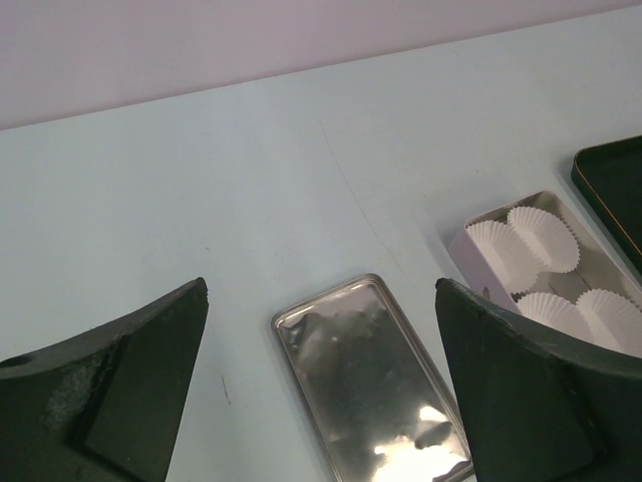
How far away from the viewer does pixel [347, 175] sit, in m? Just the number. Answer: 0.468
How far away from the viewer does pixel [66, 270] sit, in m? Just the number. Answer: 0.399
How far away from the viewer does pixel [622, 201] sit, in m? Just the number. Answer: 0.460
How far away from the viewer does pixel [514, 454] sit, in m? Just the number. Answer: 0.089
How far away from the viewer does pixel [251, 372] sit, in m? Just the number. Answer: 0.359
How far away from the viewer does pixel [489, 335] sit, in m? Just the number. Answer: 0.101
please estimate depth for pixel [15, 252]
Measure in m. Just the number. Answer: 0.405
